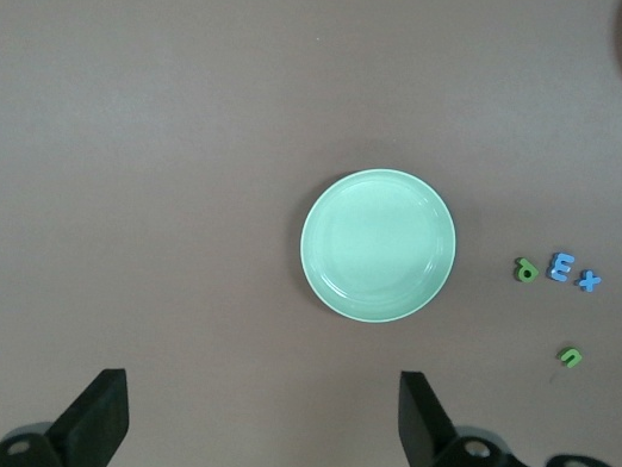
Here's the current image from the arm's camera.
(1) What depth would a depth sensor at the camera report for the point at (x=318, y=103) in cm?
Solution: 58.7 cm.
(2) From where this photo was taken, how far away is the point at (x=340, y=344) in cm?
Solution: 64.1 cm.
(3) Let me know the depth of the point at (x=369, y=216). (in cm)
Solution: 60.7 cm.
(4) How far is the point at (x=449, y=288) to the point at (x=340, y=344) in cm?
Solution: 16.8 cm.
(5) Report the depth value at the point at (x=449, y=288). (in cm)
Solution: 64.0 cm.
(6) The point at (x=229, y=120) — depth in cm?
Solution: 58.2 cm.
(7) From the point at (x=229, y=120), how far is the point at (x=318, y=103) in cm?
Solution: 11.6 cm.
